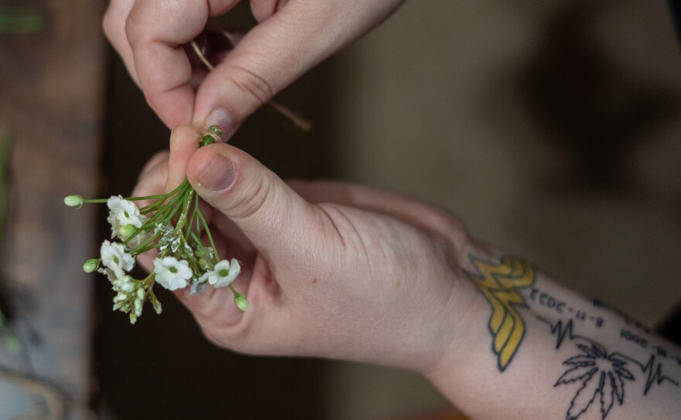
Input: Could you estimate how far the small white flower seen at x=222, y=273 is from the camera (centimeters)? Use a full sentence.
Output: Along the camera's viewing axis, the small white flower seen at x=222, y=273 is 33.7 centimeters out.
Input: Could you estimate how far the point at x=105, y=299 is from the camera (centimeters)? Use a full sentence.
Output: Along the camera's viewing axis, the point at x=105, y=299 is 50.5 centimeters out.
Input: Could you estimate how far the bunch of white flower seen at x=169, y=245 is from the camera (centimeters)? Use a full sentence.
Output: Along the camera's viewing axis, the bunch of white flower seen at x=169, y=245 is 34.4 centimeters out.
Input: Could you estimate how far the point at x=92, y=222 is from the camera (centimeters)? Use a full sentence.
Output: Along the camera's viewing axis, the point at x=92, y=222 is 49.5 centimeters out.
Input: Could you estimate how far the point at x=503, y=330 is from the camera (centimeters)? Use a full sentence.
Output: Along the camera's viewing axis, the point at x=503, y=330 is 42.2 centimeters out.
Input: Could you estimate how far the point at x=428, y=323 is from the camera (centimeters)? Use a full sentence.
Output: Along the camera's viewing axis, the point at x=428, y=323 is 40.5 centimeters out.
